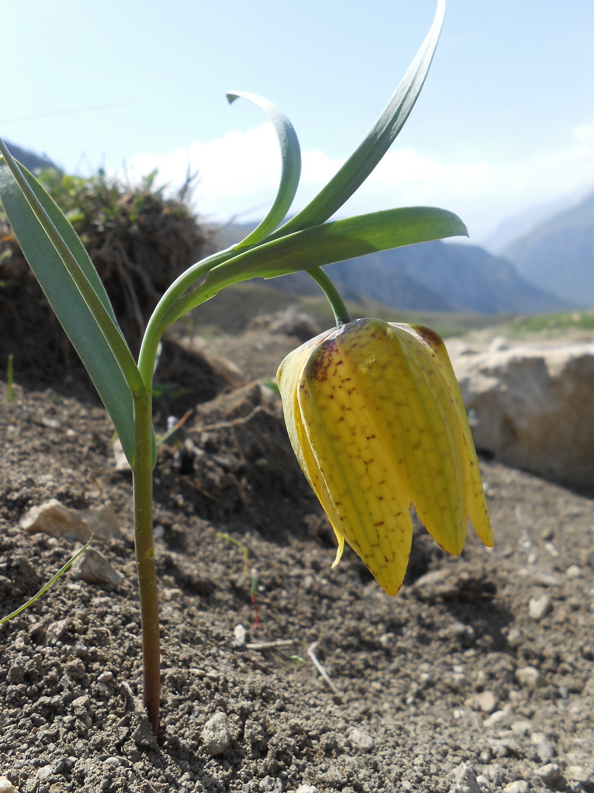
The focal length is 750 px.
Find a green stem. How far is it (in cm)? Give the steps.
Location: (146, 554)
Endpoints: (140, 395), (156, 735)
Apparent size = √((156 - 140)² + (735 - 395)²) = 340 px
Real size ≈ 5.6 cm
Depth = focal length · real size / apparent size = 750 · 5.6 / 340 = 12.4 cm
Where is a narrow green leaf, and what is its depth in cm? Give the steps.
Location: (326, 247)
Endpoints: (169, 309), (457, 216)
Apparent size = √((457 - 169)² + (309 - 216)²) = 303 px
Real size ≈ 4.7 cm
Depth = focal length · real size / apparent size = 750 · 4.7 / 303 = 11.6 cm
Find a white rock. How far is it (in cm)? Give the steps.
Location: (71, 521)
Endpoints: (21, 519), (119, 524)
Apparent size = √((119 - 21)² + (524 - 519)²) = 98 px
Real size ≈ 2.2 cm
Depth = focal length · real size / apparent size = 750 · 2.2 / 98 = 16.8 cm
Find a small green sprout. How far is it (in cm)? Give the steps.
Location: (246, 575)
Endpoints: (229, 534), (259, 623)
Apparent size = √((259 - 229)² + (623 - 534)²) = 94 px
Real size ≈ 2.5 cm
Depth = focal length · real size / apparent size = 750 · 2.5 / 94 = 19.9 cm
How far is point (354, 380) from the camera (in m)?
0.119
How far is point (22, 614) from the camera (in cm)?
14.0
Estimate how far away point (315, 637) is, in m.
0.190
